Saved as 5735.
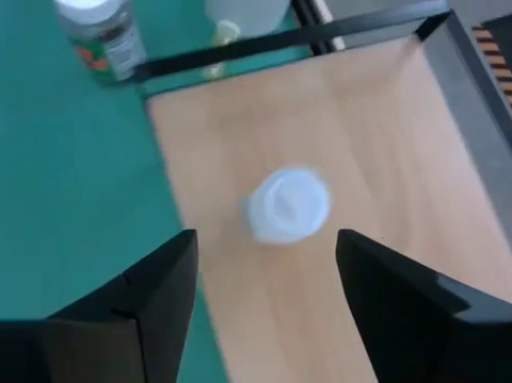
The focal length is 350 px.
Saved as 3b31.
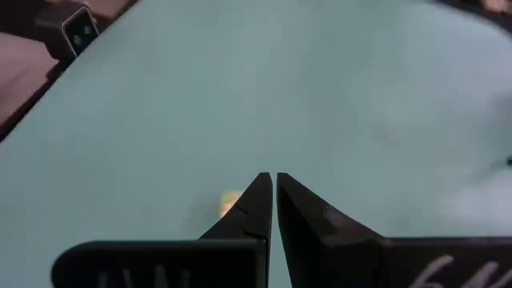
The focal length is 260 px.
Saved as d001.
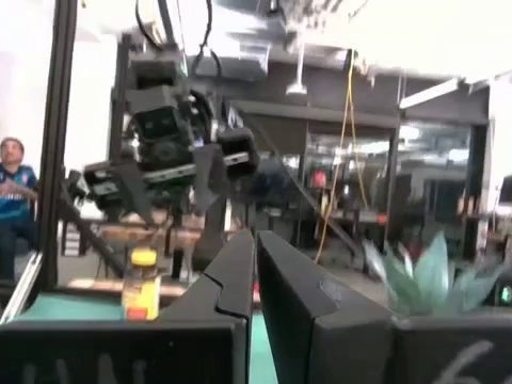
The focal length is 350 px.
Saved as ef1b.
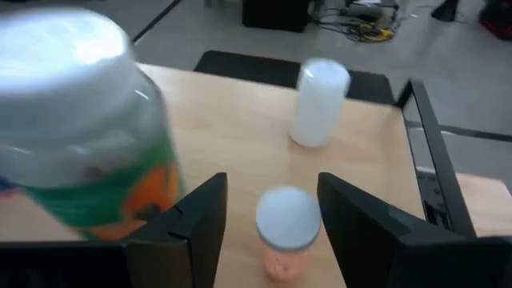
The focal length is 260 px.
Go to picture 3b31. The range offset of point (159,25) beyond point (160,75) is two inches.
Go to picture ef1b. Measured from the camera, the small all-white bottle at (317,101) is seven inches away.
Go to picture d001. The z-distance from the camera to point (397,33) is one hundred fifty-three inches.
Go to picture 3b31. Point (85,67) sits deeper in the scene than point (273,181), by two inches.
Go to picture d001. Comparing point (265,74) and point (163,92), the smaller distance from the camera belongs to point (163,92).
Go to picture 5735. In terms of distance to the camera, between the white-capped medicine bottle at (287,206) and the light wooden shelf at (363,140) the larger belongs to the light wooden shelf.
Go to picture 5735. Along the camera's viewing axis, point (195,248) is four inches out.
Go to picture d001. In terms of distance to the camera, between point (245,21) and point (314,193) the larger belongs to point (314,193).
